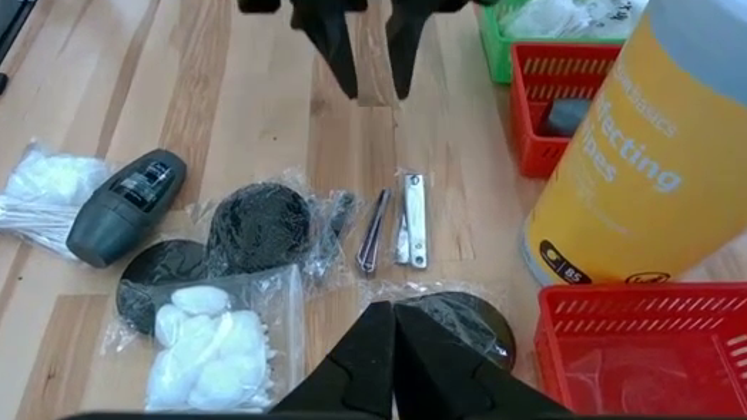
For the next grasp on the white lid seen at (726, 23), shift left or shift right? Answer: right
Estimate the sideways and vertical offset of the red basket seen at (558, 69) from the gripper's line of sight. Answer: 17.0 cm right and 5.5 cm up
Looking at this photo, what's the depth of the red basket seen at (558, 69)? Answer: 40.1 cm
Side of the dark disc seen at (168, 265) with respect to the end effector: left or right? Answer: left
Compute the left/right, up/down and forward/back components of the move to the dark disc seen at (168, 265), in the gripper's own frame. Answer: 14.3 cm left, 8.0 cm down and 21.4 cm forward
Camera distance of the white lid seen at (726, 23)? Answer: 16.3 cm
